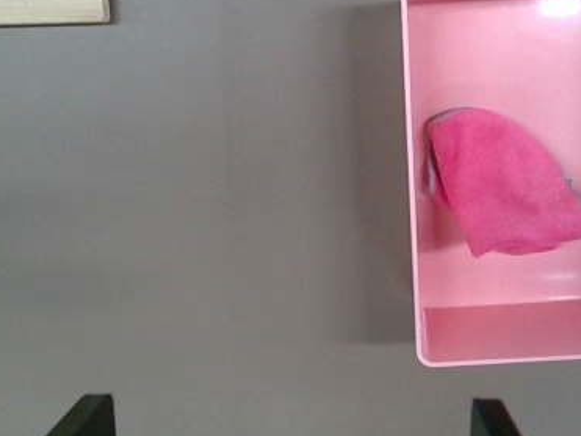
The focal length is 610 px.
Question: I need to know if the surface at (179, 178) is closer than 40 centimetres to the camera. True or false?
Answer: false

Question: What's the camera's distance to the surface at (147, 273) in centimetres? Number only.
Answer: 63.0

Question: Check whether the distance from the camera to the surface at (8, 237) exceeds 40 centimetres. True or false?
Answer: true

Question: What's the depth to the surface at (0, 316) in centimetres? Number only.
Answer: 65.8

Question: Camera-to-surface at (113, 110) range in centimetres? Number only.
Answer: 59.0

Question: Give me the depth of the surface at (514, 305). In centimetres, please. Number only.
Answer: 59.4

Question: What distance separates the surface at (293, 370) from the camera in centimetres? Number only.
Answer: 64.2

